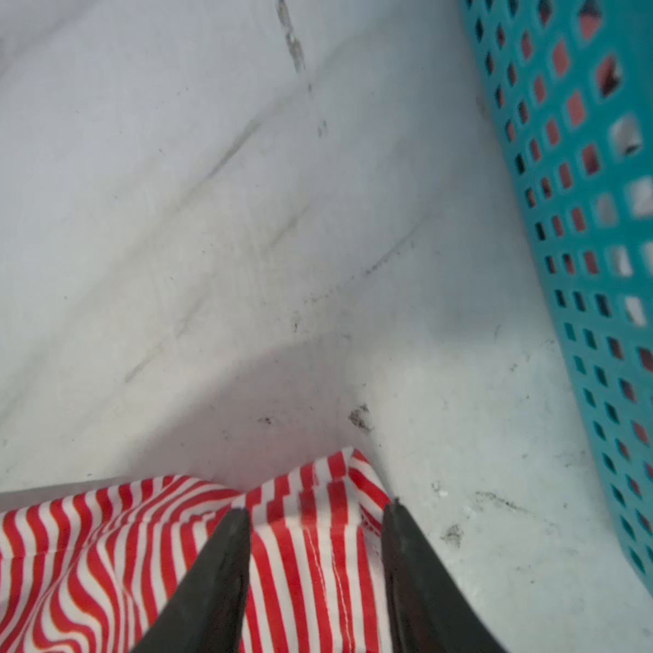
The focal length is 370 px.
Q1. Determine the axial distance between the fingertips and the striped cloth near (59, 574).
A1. About 2.6 centimeters.

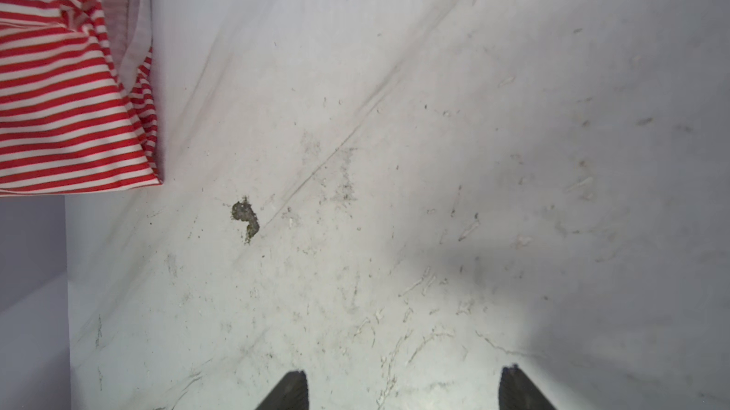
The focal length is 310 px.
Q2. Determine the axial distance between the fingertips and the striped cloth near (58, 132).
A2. About 20.0 centimeters.

